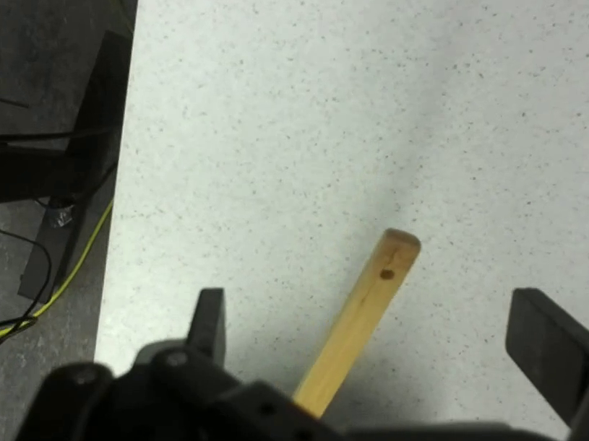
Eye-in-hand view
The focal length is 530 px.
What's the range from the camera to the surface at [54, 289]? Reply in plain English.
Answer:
The surface at [54, 289] appears at a camera distance of 1.122m.
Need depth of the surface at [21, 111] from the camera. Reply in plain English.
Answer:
From the lens, the surface at [21, 111] is about 1.123m away.
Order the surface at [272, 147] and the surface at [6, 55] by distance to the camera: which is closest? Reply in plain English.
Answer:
Depth-wise, of the surface at [272, 147] and the surface at [6, 55], the nearer is the surface at [272, 147].
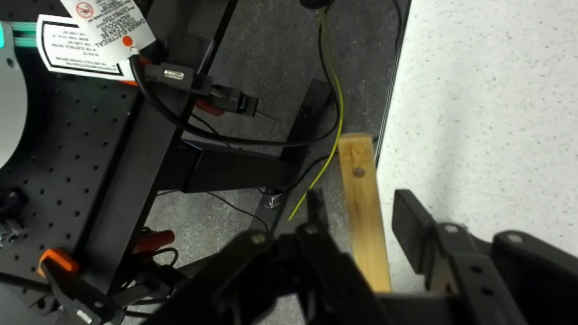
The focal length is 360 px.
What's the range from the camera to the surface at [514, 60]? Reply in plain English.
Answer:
The surface at [514, 60] appears at a camera distance of 0.271m.
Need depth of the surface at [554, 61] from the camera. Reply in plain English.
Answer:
From the lens, the surface at [554, 61] is about 0.264m away.
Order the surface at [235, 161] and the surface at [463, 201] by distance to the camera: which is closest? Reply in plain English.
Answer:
Depth-wise, of the surface at [235, 161] and the surface at [463, 201], the nearer is the surface at [463, 201].
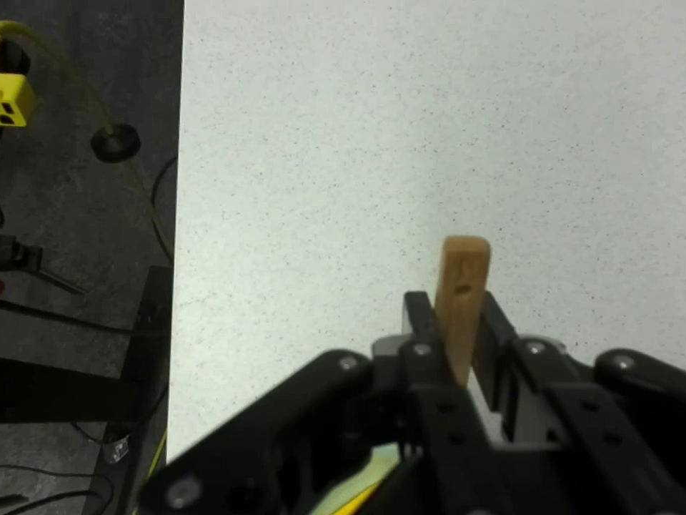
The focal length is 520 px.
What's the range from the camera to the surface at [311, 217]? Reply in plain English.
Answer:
The surface at [311, 217] appears at a camera distance of 0.428m.
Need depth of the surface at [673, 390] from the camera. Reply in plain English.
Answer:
From the lens, the surface at [673, 390] is about 0.108m away.
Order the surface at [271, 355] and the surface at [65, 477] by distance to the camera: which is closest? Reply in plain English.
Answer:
Depth-wise, of the surface at [271, 355] and the surface at [65, 477], the nearer is the surface at [271, 355].
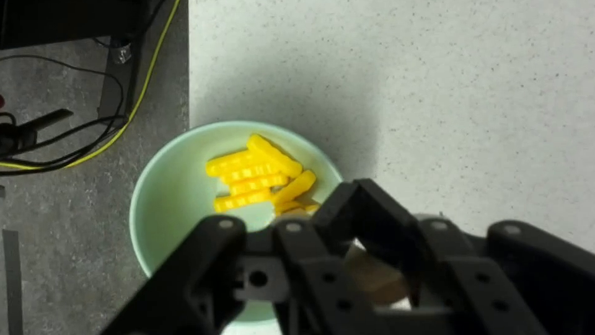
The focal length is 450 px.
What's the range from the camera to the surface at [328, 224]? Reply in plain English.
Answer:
The surface at [328, 224] appears at a camera distance of 0.130m.
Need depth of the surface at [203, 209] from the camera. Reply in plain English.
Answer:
From the lens, the surface at [203, 209] is about 0.394m away.
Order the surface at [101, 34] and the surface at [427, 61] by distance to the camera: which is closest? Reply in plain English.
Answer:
Depth-wise, of the surface at [101, 34] and the surface at [427, 61], the nearer is the surface at [427, 61].
